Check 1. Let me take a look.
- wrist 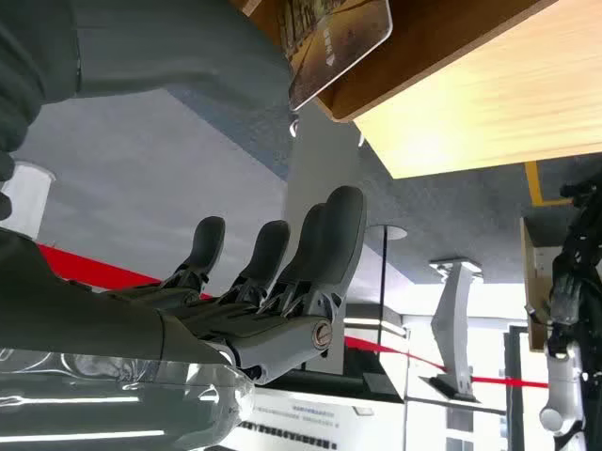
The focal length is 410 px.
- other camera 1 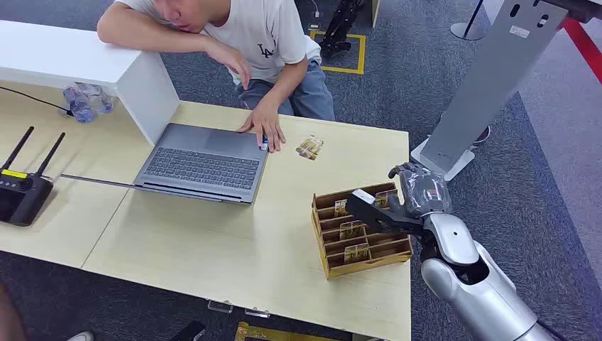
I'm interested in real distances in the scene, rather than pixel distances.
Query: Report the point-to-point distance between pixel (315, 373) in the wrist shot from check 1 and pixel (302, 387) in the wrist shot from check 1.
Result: 57 millimeters
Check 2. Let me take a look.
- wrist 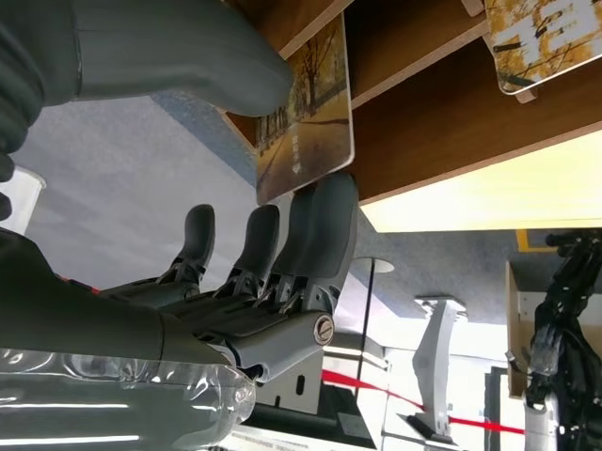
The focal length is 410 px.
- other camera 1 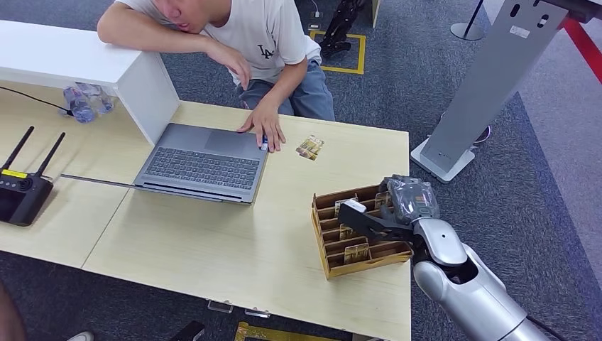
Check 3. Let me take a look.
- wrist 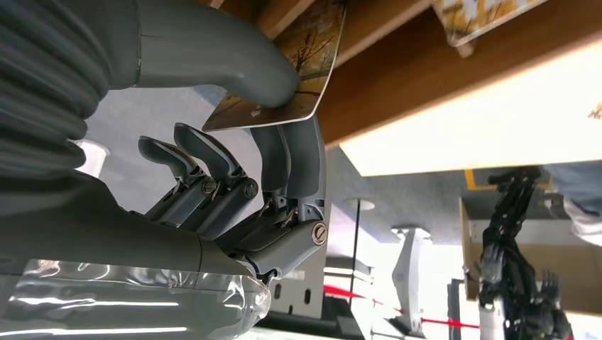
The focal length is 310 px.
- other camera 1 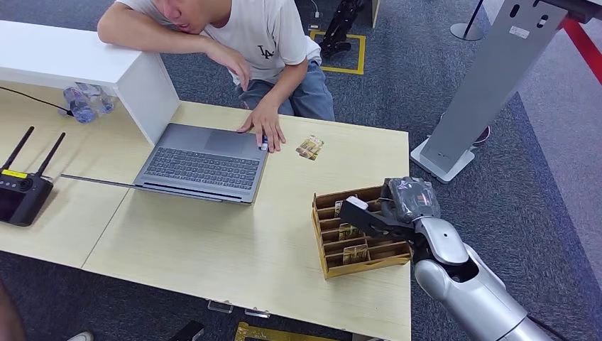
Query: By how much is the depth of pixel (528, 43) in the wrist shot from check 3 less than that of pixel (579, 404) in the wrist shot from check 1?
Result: 1262 millimeters
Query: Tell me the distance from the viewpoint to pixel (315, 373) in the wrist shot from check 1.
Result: 983 millimeters
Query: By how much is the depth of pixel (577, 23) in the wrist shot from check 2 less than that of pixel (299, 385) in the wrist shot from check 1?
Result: 856 millimeters
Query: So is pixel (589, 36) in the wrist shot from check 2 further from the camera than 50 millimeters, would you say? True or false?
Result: True
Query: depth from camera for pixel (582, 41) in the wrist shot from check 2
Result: 85 millimeters
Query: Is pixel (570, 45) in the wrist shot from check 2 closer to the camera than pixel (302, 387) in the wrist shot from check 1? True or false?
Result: True
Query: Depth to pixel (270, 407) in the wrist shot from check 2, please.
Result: 947 millimeters
